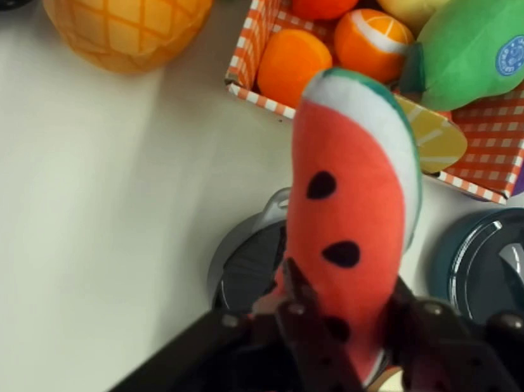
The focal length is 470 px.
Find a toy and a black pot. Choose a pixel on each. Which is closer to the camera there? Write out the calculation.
Toy: pixel (349, 209), depth ≈ 13.4 cm
Black pot: pixel (247, 266), depth ≈ 26.7 cm
Comparison: 13.4 < 26.7
Closer: toy
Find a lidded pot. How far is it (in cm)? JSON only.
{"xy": [507, 266], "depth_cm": 35.9}
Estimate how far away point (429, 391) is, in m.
0.11
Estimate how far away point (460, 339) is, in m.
0.11
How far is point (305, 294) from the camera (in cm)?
13.7
